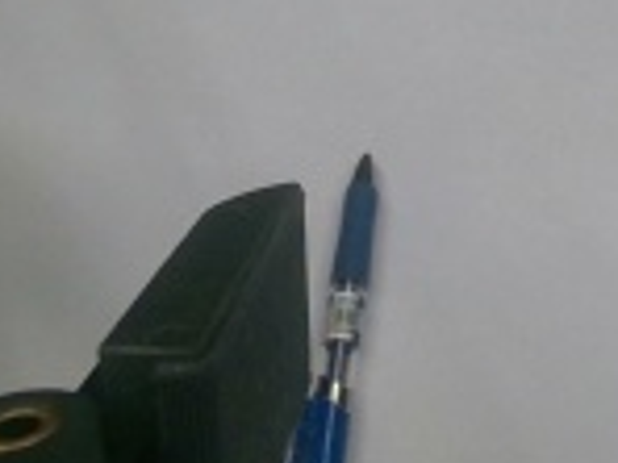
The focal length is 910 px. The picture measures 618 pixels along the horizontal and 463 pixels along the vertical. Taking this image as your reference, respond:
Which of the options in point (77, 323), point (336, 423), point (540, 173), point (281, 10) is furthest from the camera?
point (281, 10)

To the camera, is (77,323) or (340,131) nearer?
(77,323)

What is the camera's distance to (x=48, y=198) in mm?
321

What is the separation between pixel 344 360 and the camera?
268 millimetres

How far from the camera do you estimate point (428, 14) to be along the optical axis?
1.204 feet

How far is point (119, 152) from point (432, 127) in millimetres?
111

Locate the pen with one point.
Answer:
(327, 381)

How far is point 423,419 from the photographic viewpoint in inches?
10.25

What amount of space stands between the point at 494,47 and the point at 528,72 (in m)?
0.02

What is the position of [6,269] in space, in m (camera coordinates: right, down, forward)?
(-0.094, 0.011, 0.305)

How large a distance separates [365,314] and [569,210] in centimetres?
8.0

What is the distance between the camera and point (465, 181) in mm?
312

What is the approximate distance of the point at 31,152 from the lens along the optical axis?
33.5cm

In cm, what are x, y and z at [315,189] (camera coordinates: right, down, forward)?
(0.3, -1.5, 31.5)

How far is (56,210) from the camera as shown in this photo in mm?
318

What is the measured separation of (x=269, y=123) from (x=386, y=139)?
4.3 cm

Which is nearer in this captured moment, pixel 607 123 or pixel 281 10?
pixel 607 123

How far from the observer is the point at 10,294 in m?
0.30
